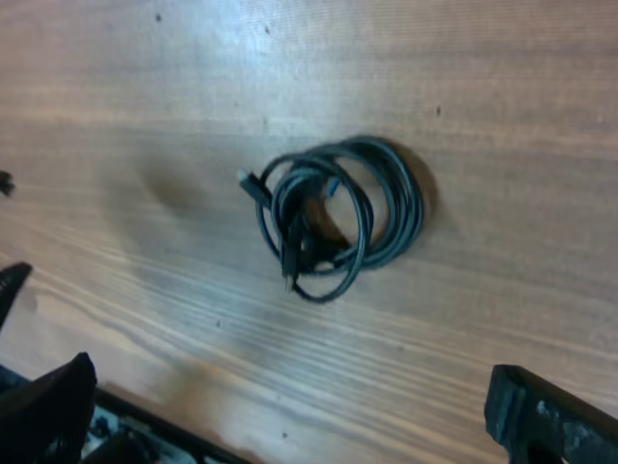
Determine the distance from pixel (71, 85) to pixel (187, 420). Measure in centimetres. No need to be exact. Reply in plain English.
In the real scene, pixel (71, 85) and pixel (187, 420) are separated by 39 centimetres, point to point.
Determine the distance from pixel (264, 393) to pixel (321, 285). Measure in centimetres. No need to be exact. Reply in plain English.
In the real scene, pixel (264, 393) and pixel (321, 285) are separated by 14 centimetres, point to point.
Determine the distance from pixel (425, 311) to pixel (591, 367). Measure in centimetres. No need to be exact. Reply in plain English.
In the real scene, pixel (425, 311) and pixel (591, 367) are separated by 11 centimetres, point to point.
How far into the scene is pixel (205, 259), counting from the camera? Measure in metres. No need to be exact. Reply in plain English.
The camera sees pixel (205, 259) at a depth of 0.39 metres.
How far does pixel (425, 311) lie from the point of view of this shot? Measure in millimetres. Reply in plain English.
The distance between the lens and pixel (425, 311) is 306 millimetres.
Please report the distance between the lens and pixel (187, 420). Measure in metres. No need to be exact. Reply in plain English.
Relative to the camera, pixel (187, 420) sits at a depth of 0.48 metres.
